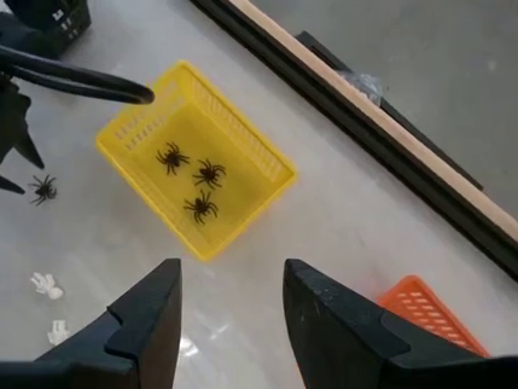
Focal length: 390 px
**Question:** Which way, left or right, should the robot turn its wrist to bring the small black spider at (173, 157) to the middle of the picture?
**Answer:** left

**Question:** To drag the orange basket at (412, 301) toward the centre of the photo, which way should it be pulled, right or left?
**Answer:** left

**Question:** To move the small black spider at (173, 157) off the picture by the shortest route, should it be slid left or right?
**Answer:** left

